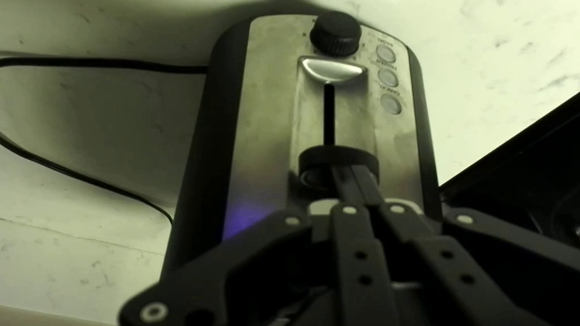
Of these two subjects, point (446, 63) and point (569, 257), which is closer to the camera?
point (569, 257)

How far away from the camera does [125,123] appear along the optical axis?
383 mm

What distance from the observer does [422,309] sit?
9.2 cm

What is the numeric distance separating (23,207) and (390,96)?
0.519m

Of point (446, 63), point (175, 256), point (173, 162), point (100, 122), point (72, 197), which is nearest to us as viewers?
point (175, 256)

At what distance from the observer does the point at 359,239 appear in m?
0.107

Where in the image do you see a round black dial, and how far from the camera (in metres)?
(335, 34), 0.232 metres

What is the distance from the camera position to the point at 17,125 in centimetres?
39.4

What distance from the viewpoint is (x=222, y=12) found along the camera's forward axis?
278 mm

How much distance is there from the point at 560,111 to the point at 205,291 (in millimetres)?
346

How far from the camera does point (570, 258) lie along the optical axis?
0.103 m

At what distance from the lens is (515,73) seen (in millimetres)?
308

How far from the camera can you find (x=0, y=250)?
554 millimetres

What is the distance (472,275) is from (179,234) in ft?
0.478

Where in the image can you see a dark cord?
(67, 170)

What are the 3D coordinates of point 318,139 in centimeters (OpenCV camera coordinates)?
(1.5, -1.2, 21.8)

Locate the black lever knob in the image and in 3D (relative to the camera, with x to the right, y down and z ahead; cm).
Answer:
(334, 154), at (1.9, -0.4, 17.8)

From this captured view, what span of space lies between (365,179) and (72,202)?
471 mm

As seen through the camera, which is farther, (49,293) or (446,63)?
(49,293)

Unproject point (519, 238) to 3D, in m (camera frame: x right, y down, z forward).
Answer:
(0.062, 0.020, 0.113)
